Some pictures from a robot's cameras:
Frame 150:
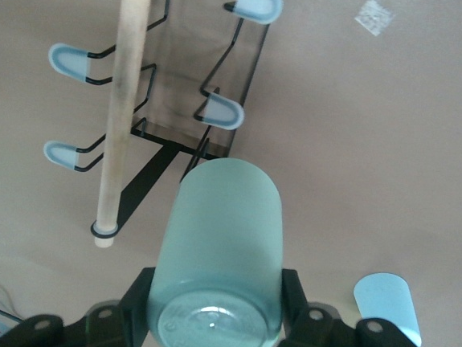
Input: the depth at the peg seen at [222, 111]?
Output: It's 200mm away.
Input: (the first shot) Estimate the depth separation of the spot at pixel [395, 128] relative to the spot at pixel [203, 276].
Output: 210mm behind.
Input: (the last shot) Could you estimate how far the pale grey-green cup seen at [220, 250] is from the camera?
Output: Estimated at 131mm.
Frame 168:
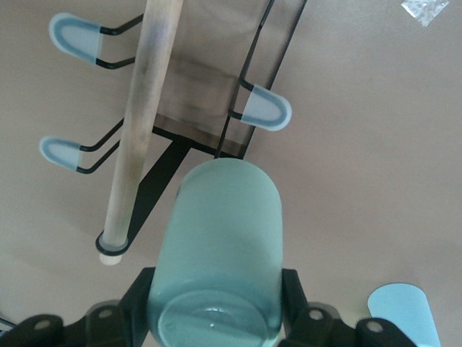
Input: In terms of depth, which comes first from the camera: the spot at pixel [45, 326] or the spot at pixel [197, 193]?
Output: I'd say the spot at pixel [45, 326].
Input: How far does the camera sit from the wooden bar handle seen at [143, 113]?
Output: 144mm from the camera.
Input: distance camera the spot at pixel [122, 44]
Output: It's about 302mm away.
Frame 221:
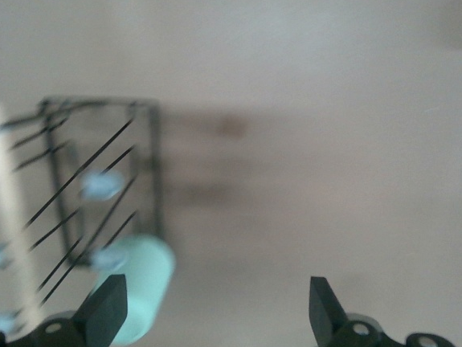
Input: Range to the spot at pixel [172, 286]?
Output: 452mm or so.
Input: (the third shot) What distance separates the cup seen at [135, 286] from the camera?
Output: 295mm from the camera.
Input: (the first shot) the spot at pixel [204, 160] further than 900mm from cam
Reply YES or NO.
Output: NO
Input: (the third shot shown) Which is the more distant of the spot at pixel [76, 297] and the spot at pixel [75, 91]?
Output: Probably the spot at pixel [76, 297].
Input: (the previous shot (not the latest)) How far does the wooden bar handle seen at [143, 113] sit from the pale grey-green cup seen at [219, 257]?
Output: Just about 73mm.
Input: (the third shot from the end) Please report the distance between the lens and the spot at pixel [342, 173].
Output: Estimated at 368mm.
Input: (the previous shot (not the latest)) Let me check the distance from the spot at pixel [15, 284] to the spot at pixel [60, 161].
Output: Straight line: 459mm.
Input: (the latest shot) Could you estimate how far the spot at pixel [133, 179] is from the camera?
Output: I'd say 400mm.
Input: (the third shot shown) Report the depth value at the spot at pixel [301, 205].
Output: 405mm from the camera.
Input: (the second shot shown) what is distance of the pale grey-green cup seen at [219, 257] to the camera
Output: 128mm or so.
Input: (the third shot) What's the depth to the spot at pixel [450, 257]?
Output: About 424mm from the camera.
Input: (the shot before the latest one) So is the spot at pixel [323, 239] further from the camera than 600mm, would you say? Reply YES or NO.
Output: NO
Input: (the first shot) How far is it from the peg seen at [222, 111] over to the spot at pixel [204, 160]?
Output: I'd say 185mm.
